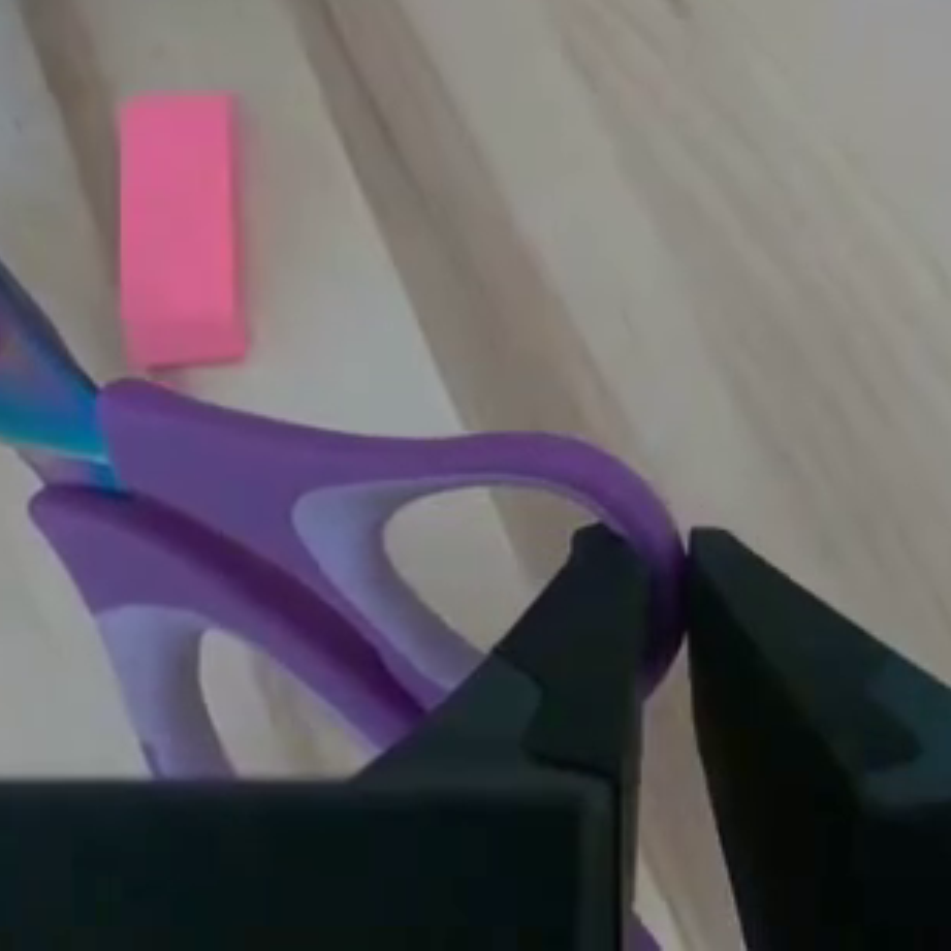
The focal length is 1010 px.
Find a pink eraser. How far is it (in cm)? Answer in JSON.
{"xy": [178, 128], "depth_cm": 18.0}
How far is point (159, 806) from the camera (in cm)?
3.5
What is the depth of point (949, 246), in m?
0.186
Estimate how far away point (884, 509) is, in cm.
17.4
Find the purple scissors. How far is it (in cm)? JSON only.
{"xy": [212, 512], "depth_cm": 11.5}
